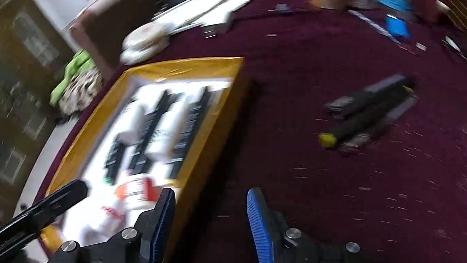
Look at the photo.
> Please report the distance between the lens and the white bottle at (159, 149). Use inches.
9.1 inches from the camera.
